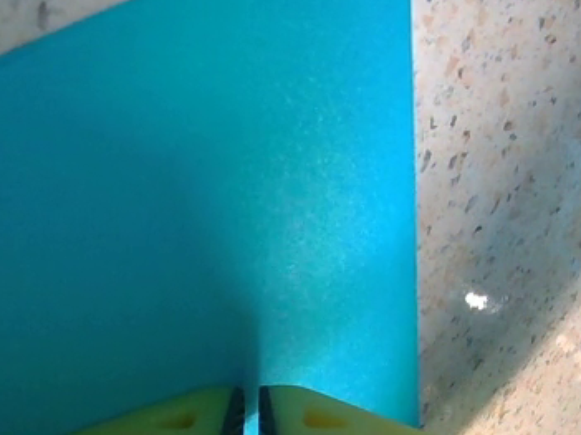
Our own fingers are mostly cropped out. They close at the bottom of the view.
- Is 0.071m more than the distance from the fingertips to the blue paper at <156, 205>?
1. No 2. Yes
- 2.
